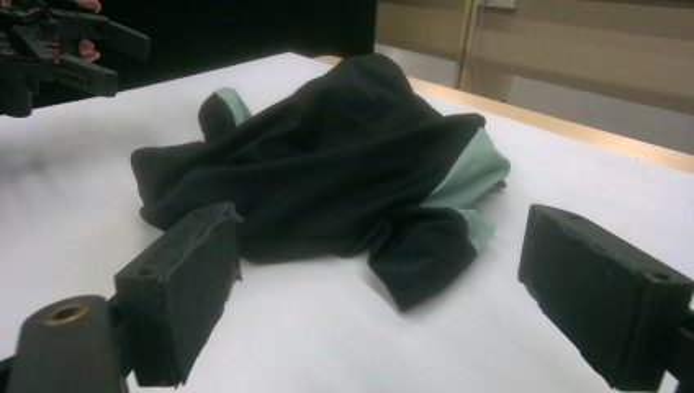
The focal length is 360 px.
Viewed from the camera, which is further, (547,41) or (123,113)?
(547,41)

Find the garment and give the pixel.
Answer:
[328, 154]

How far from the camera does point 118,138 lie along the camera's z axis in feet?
1.307

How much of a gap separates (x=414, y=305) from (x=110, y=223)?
0.794ft

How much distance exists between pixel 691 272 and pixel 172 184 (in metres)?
0.372

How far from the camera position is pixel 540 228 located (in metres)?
0.088

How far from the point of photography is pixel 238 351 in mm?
194

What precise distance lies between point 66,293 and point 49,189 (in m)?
0.147

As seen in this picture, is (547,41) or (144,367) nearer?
(144,367)

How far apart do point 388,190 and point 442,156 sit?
0.161 feet

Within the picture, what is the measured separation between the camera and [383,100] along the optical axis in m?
0.280

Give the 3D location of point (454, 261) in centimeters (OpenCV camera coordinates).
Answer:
(7.0, 4.2, 23.0)

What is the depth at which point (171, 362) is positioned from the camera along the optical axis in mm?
65

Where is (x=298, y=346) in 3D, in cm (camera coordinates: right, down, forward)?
(-2.6, 8.2, 19.5)

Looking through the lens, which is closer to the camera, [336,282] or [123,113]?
[336,282]

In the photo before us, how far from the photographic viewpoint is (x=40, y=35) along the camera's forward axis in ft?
1.044

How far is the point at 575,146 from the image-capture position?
0.374m

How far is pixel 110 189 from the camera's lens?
12.55 inches
